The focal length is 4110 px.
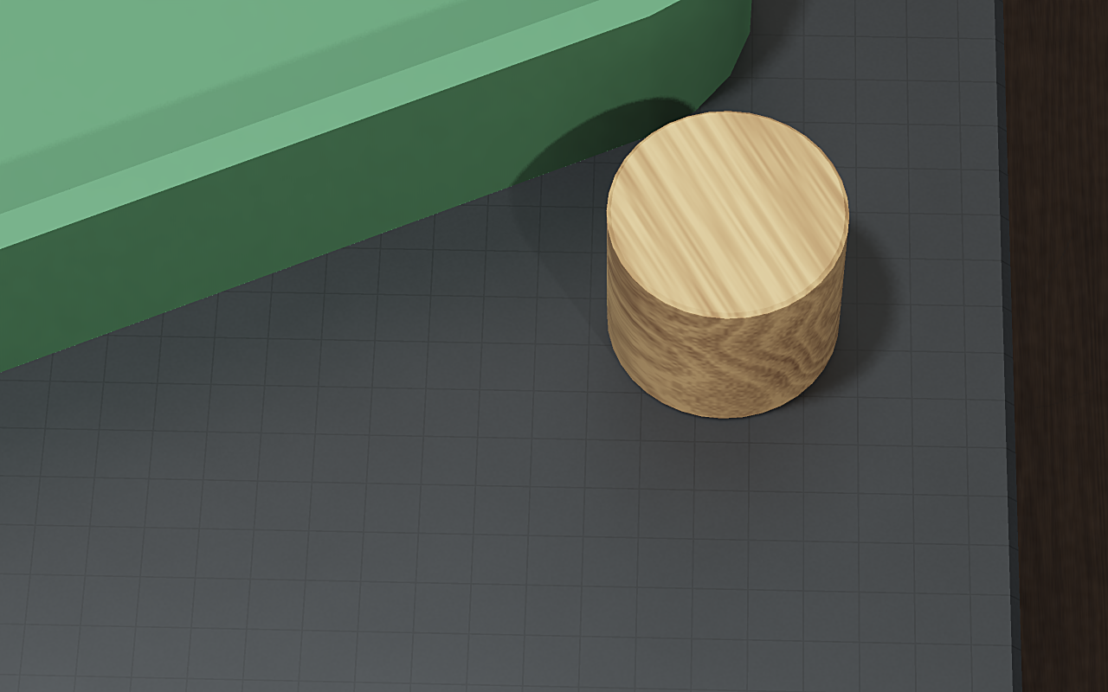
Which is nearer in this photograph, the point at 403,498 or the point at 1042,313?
the point at 403,498

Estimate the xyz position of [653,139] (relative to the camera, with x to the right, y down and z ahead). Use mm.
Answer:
(19, -40, 787)

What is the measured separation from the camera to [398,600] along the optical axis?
2.577ft

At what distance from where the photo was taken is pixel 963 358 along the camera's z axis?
2.656 ft

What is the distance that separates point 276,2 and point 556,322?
95 mm

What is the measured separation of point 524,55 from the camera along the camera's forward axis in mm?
794

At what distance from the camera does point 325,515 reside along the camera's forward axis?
795mm

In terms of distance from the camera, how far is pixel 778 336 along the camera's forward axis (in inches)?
30.66

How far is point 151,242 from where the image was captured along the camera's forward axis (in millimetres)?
793

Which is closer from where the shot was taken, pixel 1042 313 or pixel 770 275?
pixel 770 275

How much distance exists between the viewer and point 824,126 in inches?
32.93

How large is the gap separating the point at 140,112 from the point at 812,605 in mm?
173

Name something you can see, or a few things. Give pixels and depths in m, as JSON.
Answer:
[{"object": "cylinder", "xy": [725, 263], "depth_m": 0.773}]

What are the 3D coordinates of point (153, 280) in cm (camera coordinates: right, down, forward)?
(-7.8, -1.3, 80.5)

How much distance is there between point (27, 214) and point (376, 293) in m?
0.078

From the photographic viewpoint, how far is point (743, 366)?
785 millimetres

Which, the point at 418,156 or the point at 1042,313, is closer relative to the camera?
the point at 418,156

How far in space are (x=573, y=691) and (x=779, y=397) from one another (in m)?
0.073
